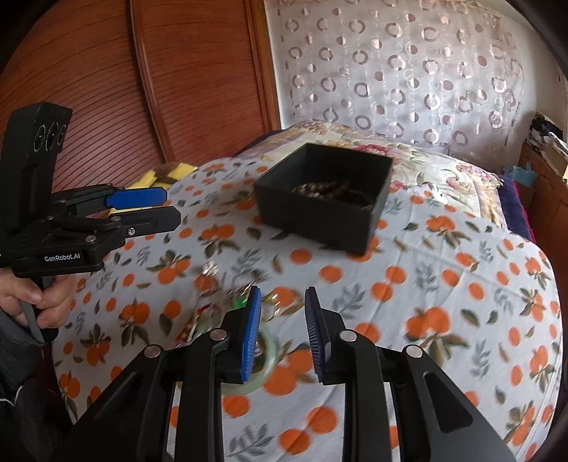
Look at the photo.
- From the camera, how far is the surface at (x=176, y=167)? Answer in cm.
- Roughly 58.9 cm
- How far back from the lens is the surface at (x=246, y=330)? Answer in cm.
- Roughly 8.2 cm
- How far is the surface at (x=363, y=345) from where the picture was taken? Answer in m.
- Roughly 0.069 m
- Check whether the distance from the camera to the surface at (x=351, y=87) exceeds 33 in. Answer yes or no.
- Yes
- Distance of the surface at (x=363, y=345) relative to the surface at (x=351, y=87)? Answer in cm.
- Roughly 214.9 cm
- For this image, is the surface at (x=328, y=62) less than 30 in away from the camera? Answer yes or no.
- No
